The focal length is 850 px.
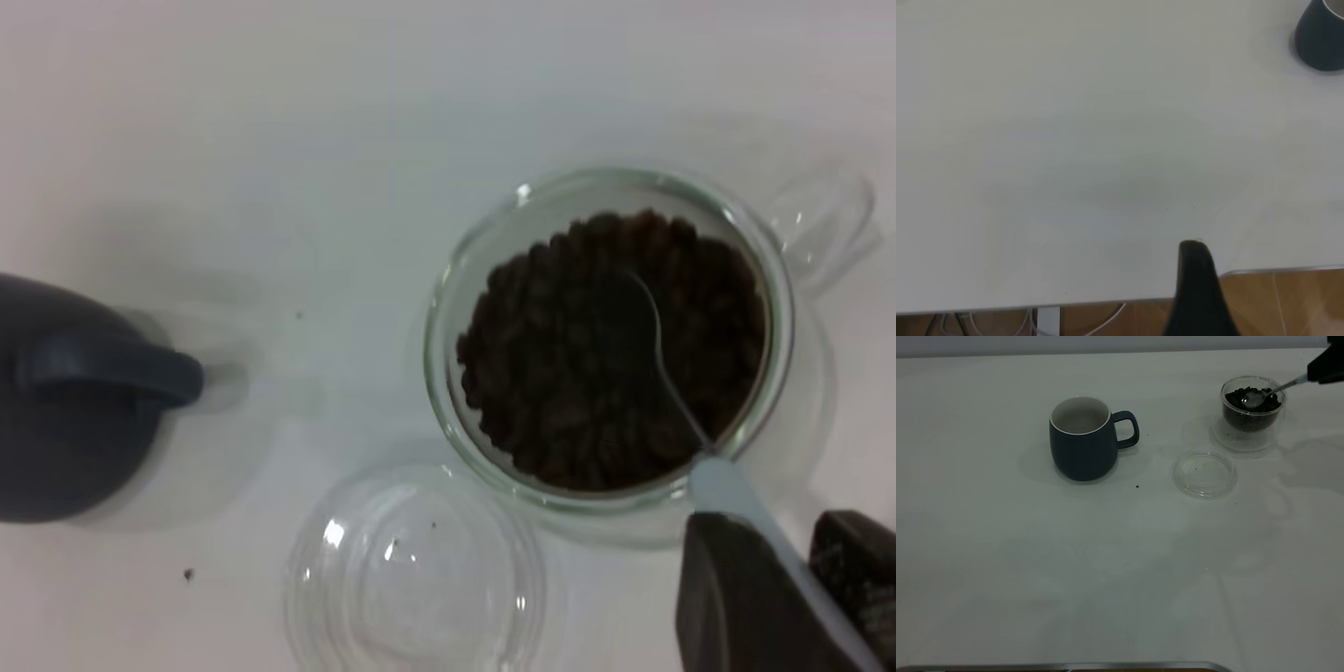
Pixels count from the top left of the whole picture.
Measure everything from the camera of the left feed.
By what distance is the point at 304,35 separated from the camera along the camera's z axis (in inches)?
14.60

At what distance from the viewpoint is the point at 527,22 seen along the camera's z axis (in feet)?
1.063

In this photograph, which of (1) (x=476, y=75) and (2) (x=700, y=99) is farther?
(1) (x=476, y=75)

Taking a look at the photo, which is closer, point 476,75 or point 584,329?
point 584,329

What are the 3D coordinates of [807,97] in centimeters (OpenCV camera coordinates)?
(11.5, -7.7, 27.0)

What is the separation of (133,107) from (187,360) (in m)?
0.158

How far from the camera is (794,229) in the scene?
262 mm

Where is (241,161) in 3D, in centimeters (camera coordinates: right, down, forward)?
(-8.5, -7.8, 36.7)

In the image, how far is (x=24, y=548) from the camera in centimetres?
36.1

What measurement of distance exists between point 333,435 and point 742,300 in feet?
0.536

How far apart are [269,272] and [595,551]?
0.170 meters

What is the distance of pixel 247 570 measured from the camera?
0.313 meters

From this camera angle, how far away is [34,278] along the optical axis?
1.316 ft

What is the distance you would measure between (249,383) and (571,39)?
7.02 inches

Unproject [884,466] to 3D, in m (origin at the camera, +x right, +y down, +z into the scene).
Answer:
(0.121, 0.034, 0.235)

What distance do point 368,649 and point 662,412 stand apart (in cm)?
14.3

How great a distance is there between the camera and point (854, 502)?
0.236 m

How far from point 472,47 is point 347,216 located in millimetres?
81

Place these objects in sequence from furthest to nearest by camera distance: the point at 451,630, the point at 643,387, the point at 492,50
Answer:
the point at 492,50 → the point at 451,630 → the point at 643,387

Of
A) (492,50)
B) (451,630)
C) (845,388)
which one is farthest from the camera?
(492,50)

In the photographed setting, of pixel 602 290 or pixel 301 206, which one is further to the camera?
pixel 301 206

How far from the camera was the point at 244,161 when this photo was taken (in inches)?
14.41

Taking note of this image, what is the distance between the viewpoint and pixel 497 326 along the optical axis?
0.224 m
